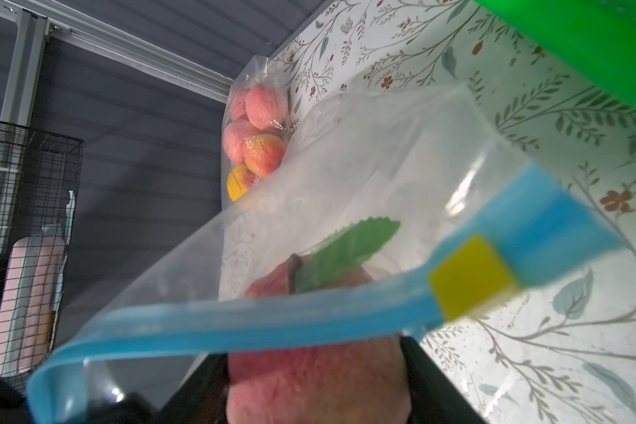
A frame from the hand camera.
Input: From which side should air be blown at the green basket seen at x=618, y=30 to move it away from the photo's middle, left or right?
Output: Left.
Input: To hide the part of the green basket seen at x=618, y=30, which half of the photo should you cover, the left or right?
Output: Right.
